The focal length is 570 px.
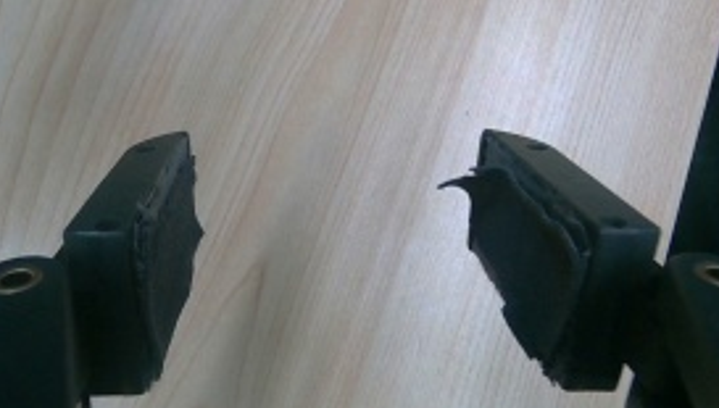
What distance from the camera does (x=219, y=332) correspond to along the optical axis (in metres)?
0.180

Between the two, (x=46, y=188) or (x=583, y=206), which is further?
(x=46, y=188)

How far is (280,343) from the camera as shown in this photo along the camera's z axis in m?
0.182

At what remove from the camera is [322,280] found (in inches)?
7.32

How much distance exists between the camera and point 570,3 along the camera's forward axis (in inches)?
8.33

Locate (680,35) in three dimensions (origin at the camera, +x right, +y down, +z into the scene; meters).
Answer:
(0.114, -0.061, 0.215)

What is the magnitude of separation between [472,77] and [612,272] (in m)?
0.132

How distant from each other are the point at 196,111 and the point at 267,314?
7.1 cm

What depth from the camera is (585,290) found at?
82 millimetres

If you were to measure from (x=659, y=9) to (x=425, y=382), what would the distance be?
0.515ft

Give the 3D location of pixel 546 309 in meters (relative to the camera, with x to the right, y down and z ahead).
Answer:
(0.027, 0.016, 0.089)

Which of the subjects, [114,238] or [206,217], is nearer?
[114,238]

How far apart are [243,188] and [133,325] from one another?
0.111m

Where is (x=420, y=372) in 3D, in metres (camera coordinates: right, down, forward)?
(0.018, 0.053, 0.186)

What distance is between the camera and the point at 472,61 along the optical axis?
203 millimetres

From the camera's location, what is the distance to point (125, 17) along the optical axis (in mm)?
189

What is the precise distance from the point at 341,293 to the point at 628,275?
0.115 meters

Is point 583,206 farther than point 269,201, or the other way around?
point 269,201

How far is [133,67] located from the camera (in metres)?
0.187

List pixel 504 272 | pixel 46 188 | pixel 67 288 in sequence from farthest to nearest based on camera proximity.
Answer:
pixel 46 188 → pixel 504 272 → pixel 67 288

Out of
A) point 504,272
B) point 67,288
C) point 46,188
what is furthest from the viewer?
point 46,188

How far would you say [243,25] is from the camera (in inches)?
7.63

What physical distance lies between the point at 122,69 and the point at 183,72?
21mm
